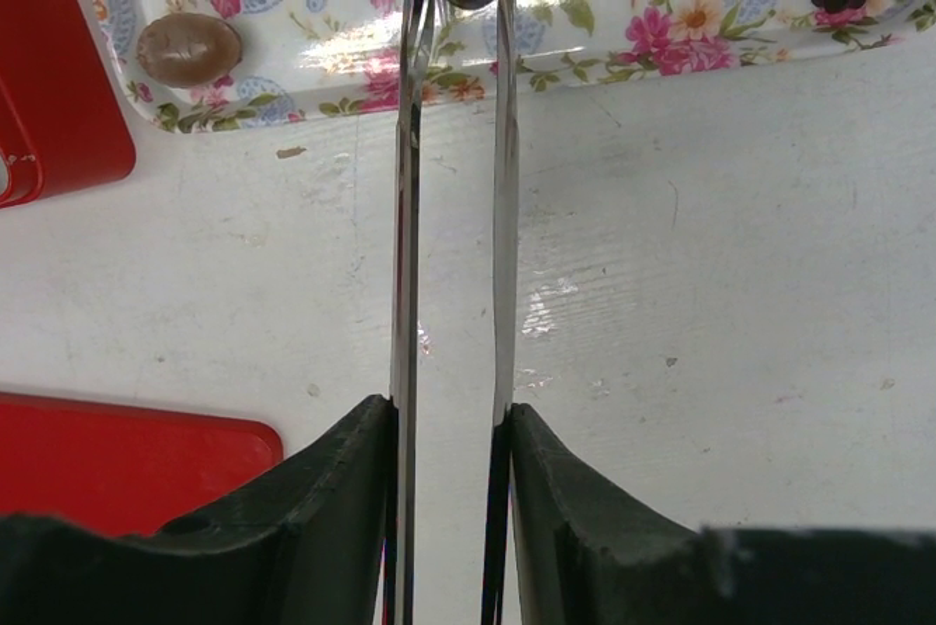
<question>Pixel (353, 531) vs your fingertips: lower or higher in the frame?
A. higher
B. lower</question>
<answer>B.</answer>
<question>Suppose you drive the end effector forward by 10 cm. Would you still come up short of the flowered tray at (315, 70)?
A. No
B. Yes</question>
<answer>B.</answer>
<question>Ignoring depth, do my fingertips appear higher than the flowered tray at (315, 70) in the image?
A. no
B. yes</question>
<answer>A.</answer>
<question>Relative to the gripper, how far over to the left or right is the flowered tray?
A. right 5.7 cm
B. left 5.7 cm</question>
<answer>B.</answer>
